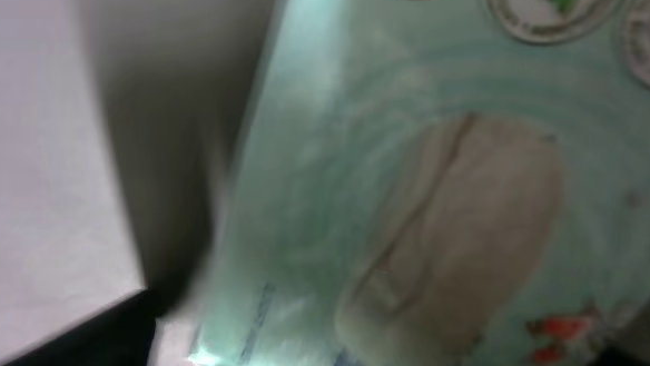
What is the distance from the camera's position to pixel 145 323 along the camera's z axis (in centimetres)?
9.2

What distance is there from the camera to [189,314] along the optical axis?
0.327ft

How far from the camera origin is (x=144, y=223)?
0.087 metres

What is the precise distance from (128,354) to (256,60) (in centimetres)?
7.4

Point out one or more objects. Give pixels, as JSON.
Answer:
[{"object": "pale green packet", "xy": [433, 206]}]

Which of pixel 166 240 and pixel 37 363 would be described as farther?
pixel 166 240

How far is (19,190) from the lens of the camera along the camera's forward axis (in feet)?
0.272

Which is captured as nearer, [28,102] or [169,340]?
[28,102]

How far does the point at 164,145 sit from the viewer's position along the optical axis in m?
0.080

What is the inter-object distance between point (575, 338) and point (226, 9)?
0.089 metres

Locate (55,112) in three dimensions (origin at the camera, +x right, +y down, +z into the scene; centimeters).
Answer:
(-5.7, -1.5, 7.6)

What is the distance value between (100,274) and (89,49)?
0.182 ft

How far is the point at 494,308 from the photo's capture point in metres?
0.067

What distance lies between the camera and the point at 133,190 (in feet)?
0.275

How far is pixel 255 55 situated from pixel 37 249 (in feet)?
0.243

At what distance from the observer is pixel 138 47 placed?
2.77 inches

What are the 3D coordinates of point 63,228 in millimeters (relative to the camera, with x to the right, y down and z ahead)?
(-63, 11, 87)
